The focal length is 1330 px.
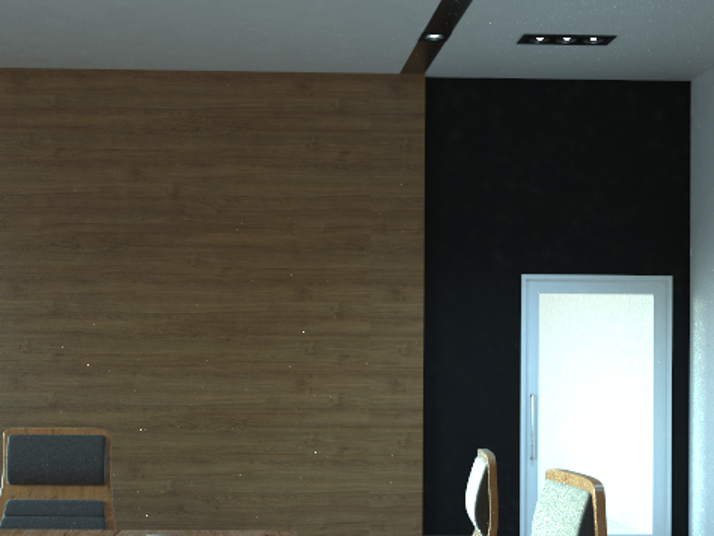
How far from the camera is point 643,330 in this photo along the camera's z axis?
35.3 ft

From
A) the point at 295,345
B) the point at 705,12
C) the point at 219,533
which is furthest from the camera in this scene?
the point at 295,345

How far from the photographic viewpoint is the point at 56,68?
1034 cm

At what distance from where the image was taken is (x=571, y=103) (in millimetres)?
10824

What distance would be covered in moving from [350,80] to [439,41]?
3.72 ft

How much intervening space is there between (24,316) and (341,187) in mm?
2649

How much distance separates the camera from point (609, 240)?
35.3ft

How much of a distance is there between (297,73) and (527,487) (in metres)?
3.71

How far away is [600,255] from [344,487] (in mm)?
2735

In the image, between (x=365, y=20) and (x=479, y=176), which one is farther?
(x=479, y=176)

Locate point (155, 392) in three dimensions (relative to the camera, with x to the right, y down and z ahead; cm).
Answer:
(-155, 96, 1020)

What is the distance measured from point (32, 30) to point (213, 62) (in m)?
1.49

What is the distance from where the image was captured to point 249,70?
34.3ft

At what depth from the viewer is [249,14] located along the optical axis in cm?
890

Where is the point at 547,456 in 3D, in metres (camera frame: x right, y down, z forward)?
(1.50, 1.50, 10.59)

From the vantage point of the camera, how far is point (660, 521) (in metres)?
10.6

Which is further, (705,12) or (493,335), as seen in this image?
(493,335)

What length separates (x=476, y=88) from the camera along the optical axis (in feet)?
35.3

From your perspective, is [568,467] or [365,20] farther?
[568,467]

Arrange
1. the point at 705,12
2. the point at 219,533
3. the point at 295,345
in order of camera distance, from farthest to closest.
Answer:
the point at 295,345
the point at 705,12
the point at 219,533

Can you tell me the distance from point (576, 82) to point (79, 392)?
4.61 meters

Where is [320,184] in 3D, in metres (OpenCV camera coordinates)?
(-0.29, -0.65, 10.47)

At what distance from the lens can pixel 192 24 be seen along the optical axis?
9.14m
